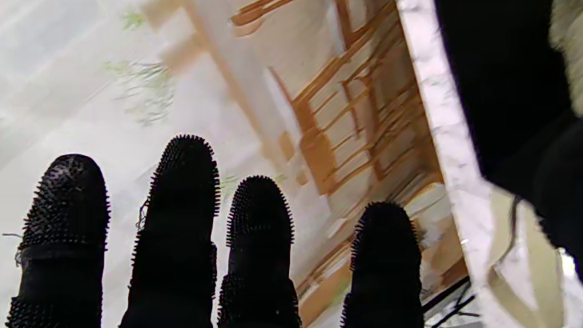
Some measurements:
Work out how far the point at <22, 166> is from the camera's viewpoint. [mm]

408mm

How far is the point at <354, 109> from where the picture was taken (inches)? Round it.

29in

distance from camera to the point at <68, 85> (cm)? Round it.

40cm

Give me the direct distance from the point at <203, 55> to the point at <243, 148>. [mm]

160mm

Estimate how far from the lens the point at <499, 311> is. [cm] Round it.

84cm

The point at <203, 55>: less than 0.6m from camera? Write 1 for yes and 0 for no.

1

